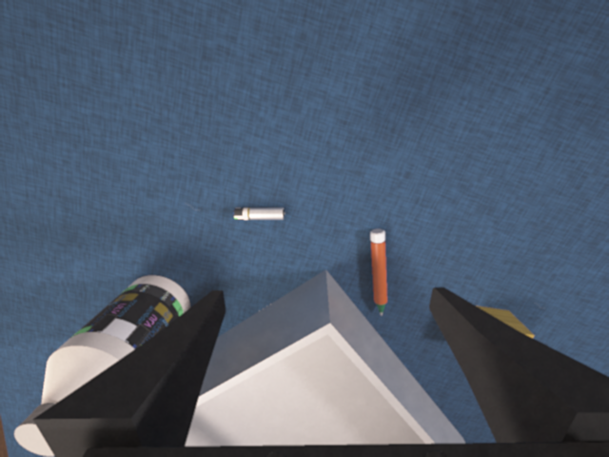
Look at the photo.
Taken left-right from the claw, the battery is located 5 cm left.
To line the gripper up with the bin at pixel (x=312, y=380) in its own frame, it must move 21 cm down.
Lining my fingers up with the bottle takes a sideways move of 16 cm left.
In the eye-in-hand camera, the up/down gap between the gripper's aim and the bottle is 7 cm down.
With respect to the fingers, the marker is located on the right.
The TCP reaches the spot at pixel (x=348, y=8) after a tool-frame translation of 2 cm right, 15 cm up and 13 cm forward.
